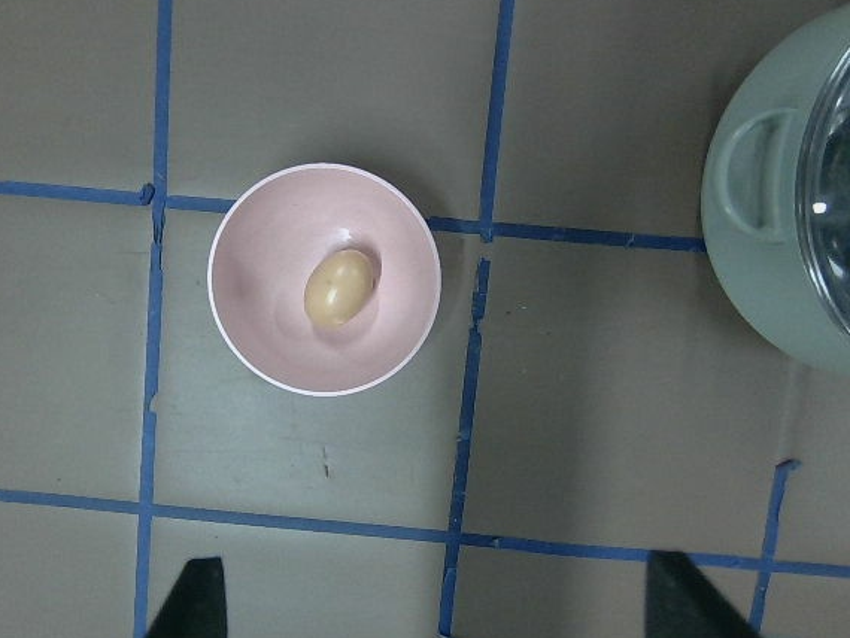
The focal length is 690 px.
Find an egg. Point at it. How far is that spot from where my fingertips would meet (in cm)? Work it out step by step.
Where the fingertips would meet: at (430, 574), depth ≈ 16.0 cm
Egg: at (340, 285), depth ≈ 46.5 cm
Forward = object depth - fingertip depth = 46.5 - 16.0 = 30.5 cm
Right of the fingertips ≈ -3.7 cm
Down from the fingertips ≈ -8.5 cm
Distance = sqrt(forward^2 + right^2 + down^2) = sqrt(30.5^2 + (-3.7)^2 + (-8.5)^2) = 31.9 cm
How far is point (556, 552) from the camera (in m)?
0.529
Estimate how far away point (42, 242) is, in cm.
50.9
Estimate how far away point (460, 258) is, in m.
0.502
